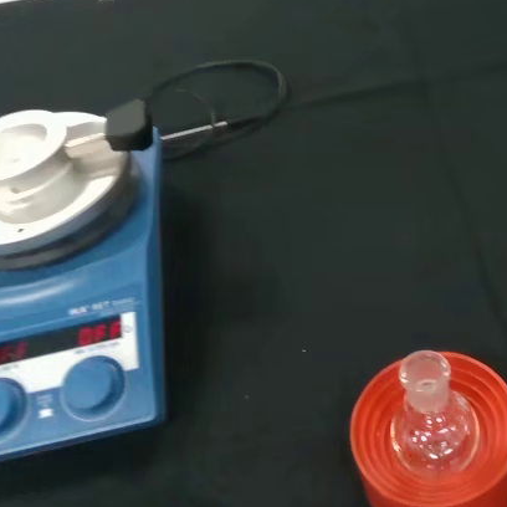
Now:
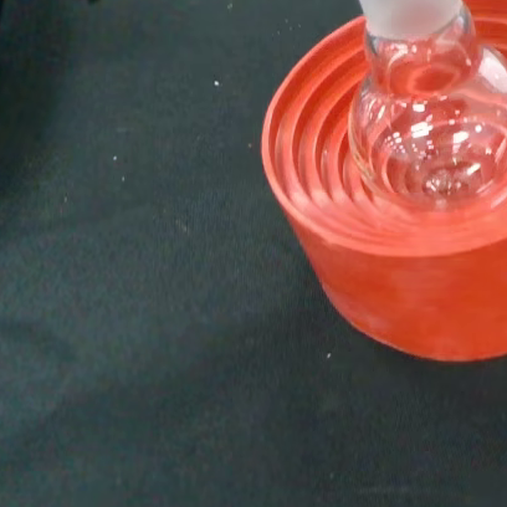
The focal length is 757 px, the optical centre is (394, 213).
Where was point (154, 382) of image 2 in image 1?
out of view
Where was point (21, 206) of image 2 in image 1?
[195, 424]
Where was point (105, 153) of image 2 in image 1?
[241, 392]
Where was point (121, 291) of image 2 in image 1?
[259, 486]
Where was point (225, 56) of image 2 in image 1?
[309, 331]
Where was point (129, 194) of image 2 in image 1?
[258, 423]
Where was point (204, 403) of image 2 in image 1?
out of view
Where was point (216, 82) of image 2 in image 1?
[304, 350]
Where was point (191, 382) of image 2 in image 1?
out of view
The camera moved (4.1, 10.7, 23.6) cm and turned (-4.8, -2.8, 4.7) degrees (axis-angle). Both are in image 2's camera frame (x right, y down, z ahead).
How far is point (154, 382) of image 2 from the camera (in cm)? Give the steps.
In image 1: out of view, so can't triangulate
Depth by eye ≈ 21.9 cm
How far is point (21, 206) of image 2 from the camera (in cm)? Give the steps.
In image 1: (195, 424)
Lens distortion: small
With the camera's turn undone = (195, 424) rotated by (4.8, 2.8, -4.7) degrees = (252, 369)
Shift in x = 252 − 21 = 231 px
Pixels from centre = 252 − 394 = -142 px
Depth = (focal length × move right − pixels from centre × move ahead) ÷ shift = (757 × 4.1 − (-142) × 23.6) ÷ 231 = (3103.7 − (-3351.2)) ÷ 231 = 6454.9 ÷ 231 = 27.9 cm
